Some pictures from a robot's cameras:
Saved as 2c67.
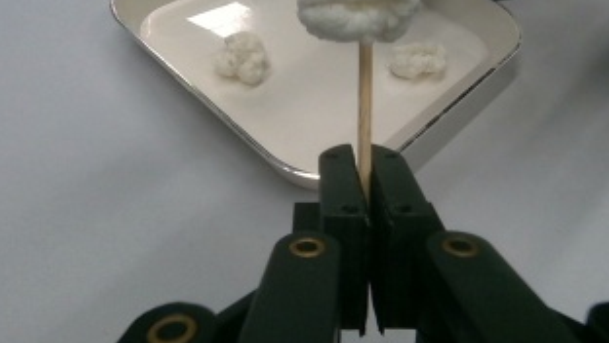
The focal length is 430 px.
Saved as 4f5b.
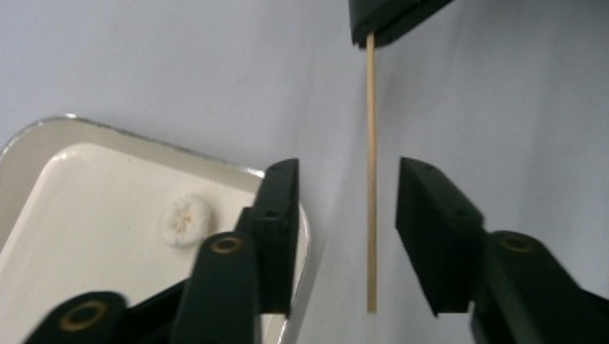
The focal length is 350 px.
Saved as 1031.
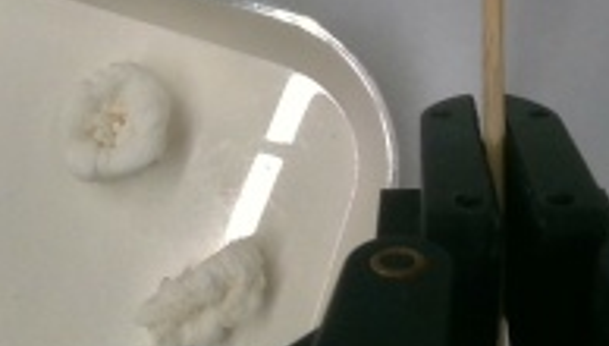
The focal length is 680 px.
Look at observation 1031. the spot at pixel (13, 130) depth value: 6.1 in
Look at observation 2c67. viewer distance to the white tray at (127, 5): 7.5 in
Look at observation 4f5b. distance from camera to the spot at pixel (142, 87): 7.4 in
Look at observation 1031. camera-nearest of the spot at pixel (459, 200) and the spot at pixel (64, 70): the spot at pixel (459, 200)
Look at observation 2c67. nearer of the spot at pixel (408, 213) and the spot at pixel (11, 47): the spot at pixel (408, 213)
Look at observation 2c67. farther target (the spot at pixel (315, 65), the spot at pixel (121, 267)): the spot at pixel (315, 65)
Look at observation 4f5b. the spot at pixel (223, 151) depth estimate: 6.9 in
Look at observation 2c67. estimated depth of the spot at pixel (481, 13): 8.3 in
